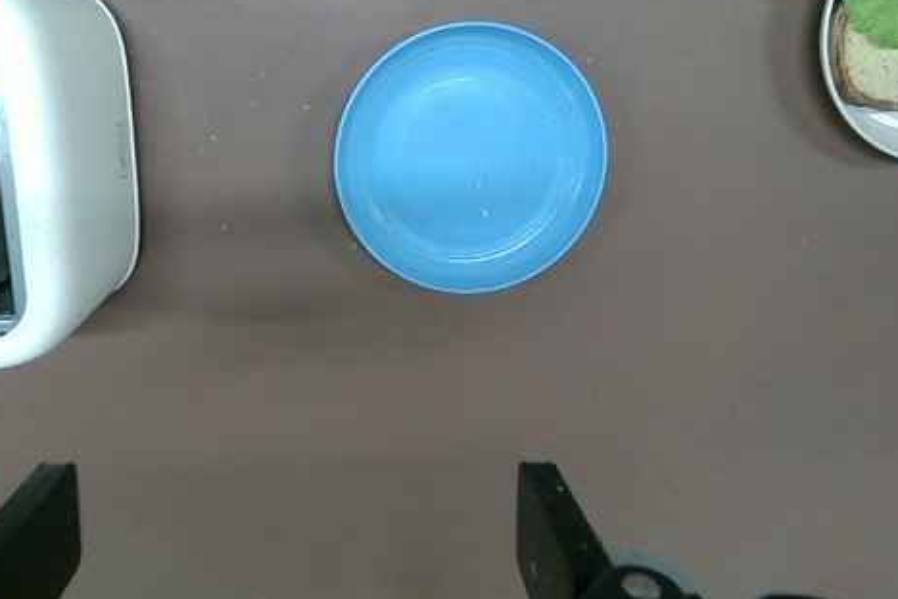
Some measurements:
Compared with 47 cm, is the blue plate near (471, 135) narrower? Write 1 for yes and 0 for no.
Answer:
1
Going by the photo, to move the toaster near (2, 62) to where the blue plate near (471, 135) is, would you go right or left?
Answer:
Right
